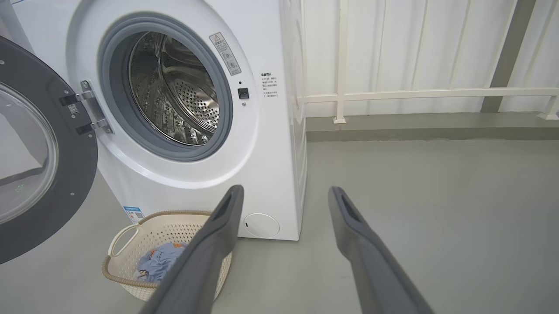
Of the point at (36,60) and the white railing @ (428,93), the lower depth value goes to the point at (36,60).
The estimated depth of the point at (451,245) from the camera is 0.59 metres.
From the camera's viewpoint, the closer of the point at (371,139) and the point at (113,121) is the point at (113,121).
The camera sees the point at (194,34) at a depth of 0.42 metres.
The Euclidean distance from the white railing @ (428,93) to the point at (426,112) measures 0.20 metres.
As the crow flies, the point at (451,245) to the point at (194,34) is 0.83 metres.
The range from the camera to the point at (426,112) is 1.32 metres.
